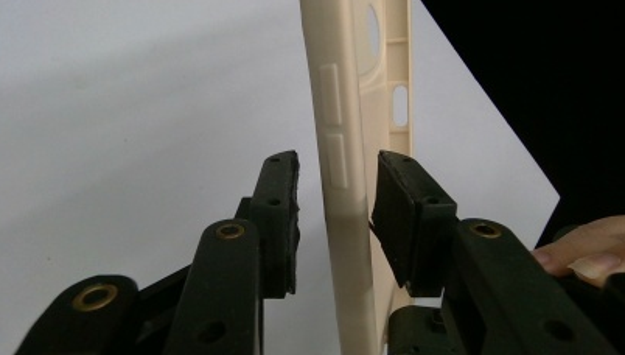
The spot at pixel (129, 31) and the spot at pixel (398, 210): which one is nearer to the camera? That's the spot at pixel (398, 210).
The spot at pixel (414, 87) and the spot at pixel (271, 302): which one is nearer to the camera? That's the spot at pixel (271, 302).
The spot at pixel (140, 214) and the spot at pixel (471, 168): which one is nearer to the camera? That's the spot at pixel (140, 214).
How far does the spot at pixel (109, 179) lie from the point of view of this shot? 8 inches.
